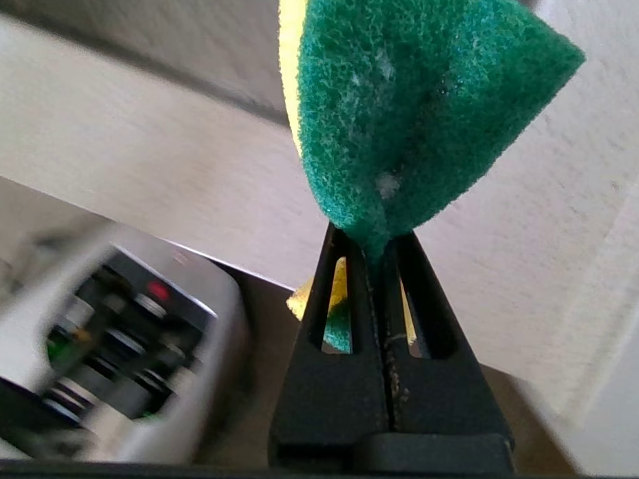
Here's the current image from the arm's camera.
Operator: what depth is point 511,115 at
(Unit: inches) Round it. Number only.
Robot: 4
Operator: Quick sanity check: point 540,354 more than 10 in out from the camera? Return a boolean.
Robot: true
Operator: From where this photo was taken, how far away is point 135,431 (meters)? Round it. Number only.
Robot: 1.15
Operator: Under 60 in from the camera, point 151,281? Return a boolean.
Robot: true
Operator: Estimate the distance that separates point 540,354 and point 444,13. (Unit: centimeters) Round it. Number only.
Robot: 30
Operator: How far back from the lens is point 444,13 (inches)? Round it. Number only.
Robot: 3
